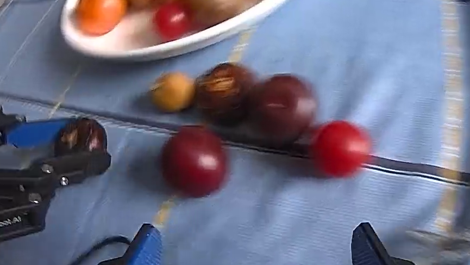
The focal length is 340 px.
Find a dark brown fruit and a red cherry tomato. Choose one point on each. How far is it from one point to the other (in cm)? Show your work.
Dark brown fruit: pixel (224, 89), depth ≈ 20.3 cm
Red cherry tomato: pixel (342, 146), depth ≈ 16.4 cm
Gap in the image plane ≈ 7.2 cm
Depth gap = 20.3 - 16.4 = 3.9 cm
Total distance = √(gap in the image plane² + depth gap²) = √(7.2² + 3.9²) = 8.2 cm
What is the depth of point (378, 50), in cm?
21.9
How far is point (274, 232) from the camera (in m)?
0.18
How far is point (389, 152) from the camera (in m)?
0.18
